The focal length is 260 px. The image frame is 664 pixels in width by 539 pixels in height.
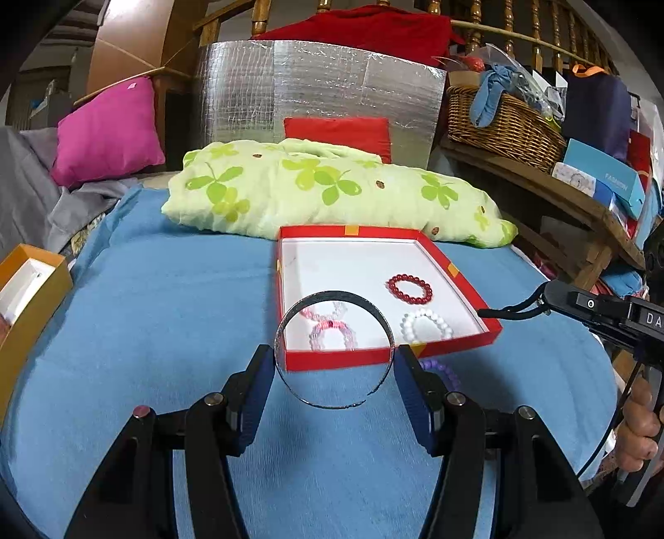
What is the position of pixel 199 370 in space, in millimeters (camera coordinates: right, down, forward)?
(-130, 84, 217)

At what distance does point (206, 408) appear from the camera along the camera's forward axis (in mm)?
68

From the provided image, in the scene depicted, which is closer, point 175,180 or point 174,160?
point 175,180

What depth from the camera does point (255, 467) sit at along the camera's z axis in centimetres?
15.5

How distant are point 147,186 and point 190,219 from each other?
0.962 ft

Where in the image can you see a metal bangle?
(291,324)

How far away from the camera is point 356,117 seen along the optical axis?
2.855 ft

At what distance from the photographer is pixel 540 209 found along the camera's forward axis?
2.405 ft

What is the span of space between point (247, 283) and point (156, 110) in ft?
2.513

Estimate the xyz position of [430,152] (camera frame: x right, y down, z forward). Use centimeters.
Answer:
(44.7, -59.5, 97.8)

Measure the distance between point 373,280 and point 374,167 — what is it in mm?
274

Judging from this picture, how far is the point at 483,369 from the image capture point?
0.824ft

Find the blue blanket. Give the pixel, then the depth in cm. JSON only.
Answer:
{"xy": [145, 332], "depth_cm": 23.9}

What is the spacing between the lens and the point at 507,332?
1.005 ft

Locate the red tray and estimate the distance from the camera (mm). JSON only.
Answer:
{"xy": [452, 270], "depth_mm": 375}

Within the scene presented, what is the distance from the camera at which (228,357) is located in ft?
0.775

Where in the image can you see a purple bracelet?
(446, 371)

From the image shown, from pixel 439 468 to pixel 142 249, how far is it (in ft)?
1.790

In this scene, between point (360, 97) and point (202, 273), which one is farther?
point (360, 97)

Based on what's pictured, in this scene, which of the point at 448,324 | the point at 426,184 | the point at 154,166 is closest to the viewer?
the point at 448,324

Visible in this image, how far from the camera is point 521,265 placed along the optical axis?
0.514 m
